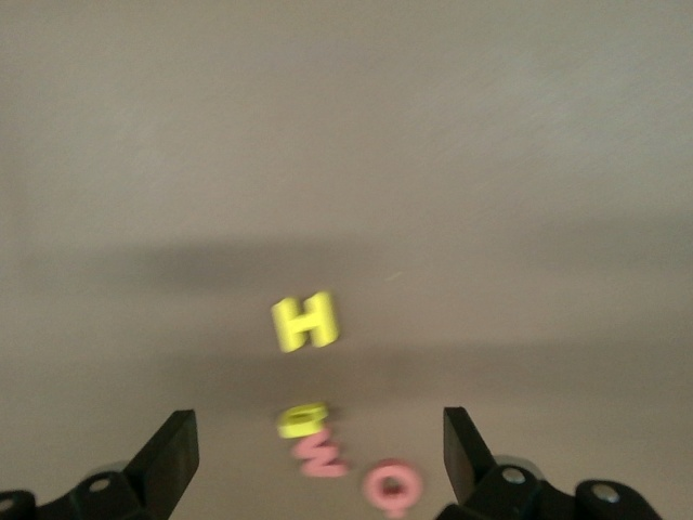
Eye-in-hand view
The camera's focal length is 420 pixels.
Q: what depth is point (x=297, y=308) at
I need it in mm. Tell me briefly.
A: It's 259 mm away.
Q: Estimate the distance that separates point (x=297, y=308) and point (x=318, y=348). I need it in mm. Tell me briefly.
A: About 29 mm, straight-line.
Q: Distance between point (x=474, y=285) and point (x=192, y=48) please
I need it in mm. Tell me briefly.
A: Straight line: 213 mm.
Q: Depth to point (x=348, y=352), please. I need it in mm. Tell me briefly.
A: That's 261 mm.
Q: I need the actual distance from point (x=585, y=93) to point (x=511, y=335), not the on-screen one. I need it in mm. Tell me briefly.
A: Close to 141 mm.
